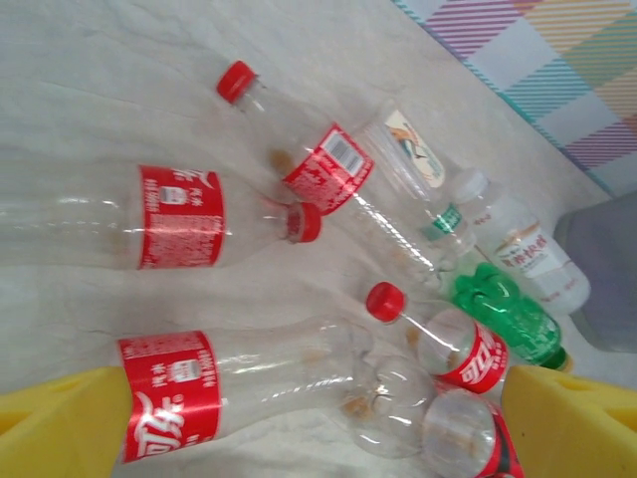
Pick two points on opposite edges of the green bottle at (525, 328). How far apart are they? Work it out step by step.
True span ≈ 14.4 cm
Edges: (464, 275), (564, 362)
Apparent span = √((564 - 464)² + (362 - 275)²) = 133 px
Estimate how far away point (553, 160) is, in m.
0.627
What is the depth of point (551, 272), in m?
0.419
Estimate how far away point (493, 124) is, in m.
0.550
